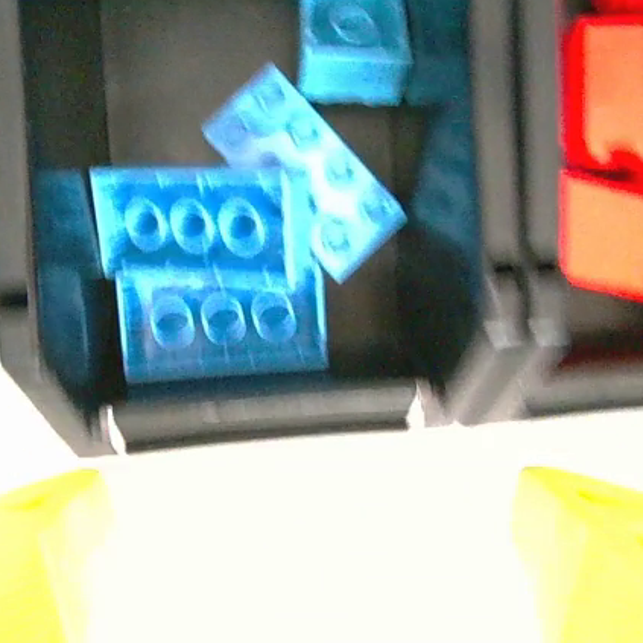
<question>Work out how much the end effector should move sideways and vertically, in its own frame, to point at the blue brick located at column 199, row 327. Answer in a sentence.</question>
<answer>You'd move 3.4 cm left and 2.4 cm down.</answer>
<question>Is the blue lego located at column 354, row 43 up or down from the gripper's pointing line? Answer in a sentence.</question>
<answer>Move the gripper up.</answer>
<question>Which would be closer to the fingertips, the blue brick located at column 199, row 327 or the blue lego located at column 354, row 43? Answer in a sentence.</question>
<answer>The blue brick sits closer.</answer>
